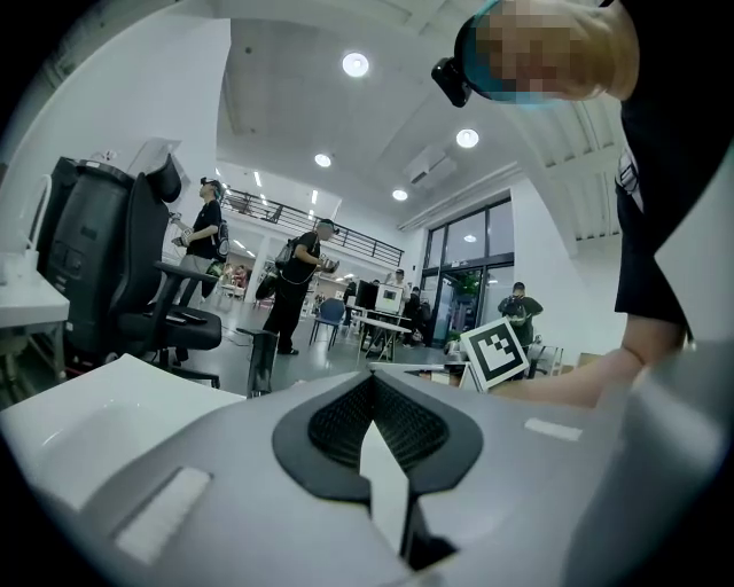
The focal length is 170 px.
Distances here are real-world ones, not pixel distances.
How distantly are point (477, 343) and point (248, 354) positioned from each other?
1971mm

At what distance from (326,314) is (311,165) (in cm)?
535.9

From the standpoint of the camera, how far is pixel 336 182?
5647mm

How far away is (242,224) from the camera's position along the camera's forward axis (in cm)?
444.3

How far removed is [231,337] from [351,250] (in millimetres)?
4871

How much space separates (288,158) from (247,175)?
207.1 centimetres

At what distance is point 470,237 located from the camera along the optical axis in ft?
15.106

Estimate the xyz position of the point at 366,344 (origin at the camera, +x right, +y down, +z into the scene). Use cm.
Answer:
(-5.2, 99.3, 306.6)

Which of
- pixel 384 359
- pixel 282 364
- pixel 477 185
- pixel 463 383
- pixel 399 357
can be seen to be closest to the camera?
pixel 463 383

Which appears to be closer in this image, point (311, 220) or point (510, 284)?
point (510, 284)

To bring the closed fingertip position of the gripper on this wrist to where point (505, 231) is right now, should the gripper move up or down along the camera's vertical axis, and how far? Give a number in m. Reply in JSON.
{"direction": "up", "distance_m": 1.550}

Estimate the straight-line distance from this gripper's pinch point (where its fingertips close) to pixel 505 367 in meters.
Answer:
0.146

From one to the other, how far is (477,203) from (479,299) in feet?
9.011

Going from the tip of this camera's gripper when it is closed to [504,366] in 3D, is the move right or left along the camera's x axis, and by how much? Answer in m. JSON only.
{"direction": "right", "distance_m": 0.137}

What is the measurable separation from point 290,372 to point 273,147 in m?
6.474

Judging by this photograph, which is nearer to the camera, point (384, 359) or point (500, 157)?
point (384, 359)

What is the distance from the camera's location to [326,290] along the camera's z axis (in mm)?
5947

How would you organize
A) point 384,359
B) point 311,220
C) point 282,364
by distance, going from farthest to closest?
1. point 311,220
2. point 384,359
3. point 282,364

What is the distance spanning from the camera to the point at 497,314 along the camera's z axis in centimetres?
348.4

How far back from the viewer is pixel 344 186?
5.774 metres

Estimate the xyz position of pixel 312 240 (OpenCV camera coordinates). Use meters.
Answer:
(-0.593, -0.524, 1.727)

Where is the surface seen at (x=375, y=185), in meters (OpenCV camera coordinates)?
(0.224, -3.740, 5.611)

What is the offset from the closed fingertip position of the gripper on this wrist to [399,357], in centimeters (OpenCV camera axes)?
(56.4, 121.3, 300.6)

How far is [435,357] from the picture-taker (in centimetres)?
362.7

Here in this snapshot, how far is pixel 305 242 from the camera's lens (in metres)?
1.681

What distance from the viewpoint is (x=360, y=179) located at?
5442mm

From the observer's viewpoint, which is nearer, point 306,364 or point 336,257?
point 306,364
